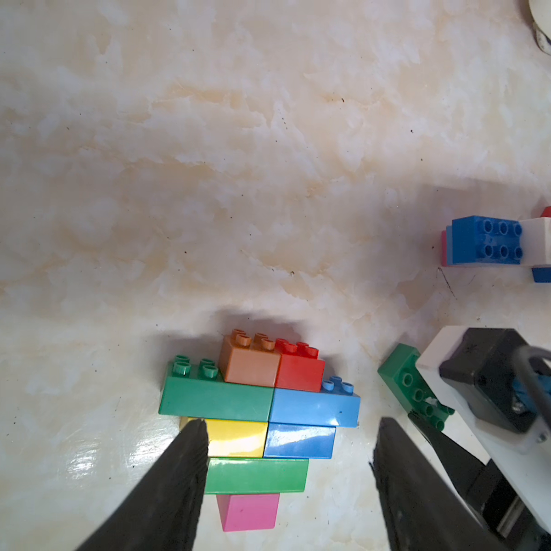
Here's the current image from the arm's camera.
remaining fingertip advance to the blue brick located at x=292, y=441 (inches): 2.3
sideways move to the blue brick located at x=292, y=441 (inches; count right as positive): +0.1
sideways alignment to the pink brick located at x=246, y=511 (inches; positive means right): -0.9
lateral and vertical end effector move to the green oblong brick located at x=237, y=475 (inches; use signs: + is right and down): (-1.1, +3.5)
